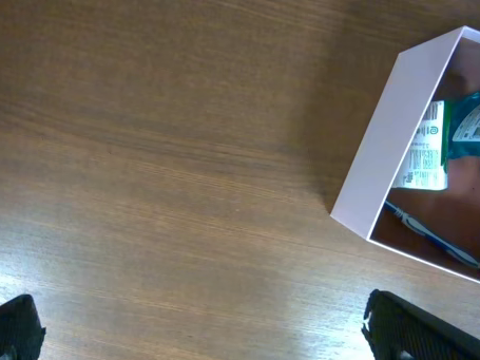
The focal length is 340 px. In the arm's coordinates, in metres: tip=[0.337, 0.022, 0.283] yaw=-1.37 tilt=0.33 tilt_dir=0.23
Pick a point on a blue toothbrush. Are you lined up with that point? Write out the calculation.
Blue toothbrush: at (411, 223)
Going straight down, the gripper lands at: (209, 187)
Gap right in the picture ≈ 0.232 m
Gap up in the picture ≈ -0.037 m
Picture right, in the arm's axes = (cos(yaw), sin(yaw)) = (cos(-1.37), sin(-1.37)) = (0.199, -0.980)
Picture up, in the arm's axes = (-sin(yaw), cos(yaw)) = (0.980, 0.199)
Move = gap right * picture right + gap up * picture up = 0.232 * (0.199, -0.980) + (-0.037) * (0.980, 0.199) = (0.010, -0.235) m
New position = tip + move = (0.337, 0.022) + (0.010, -0.235) = (0.347, -0.213) m
Distance to move = sqrt(0.010^2 + (-0.235)^2) = 0.235 m
Lined up (within 0.02 m)? 0.235 >= 0.02, so no
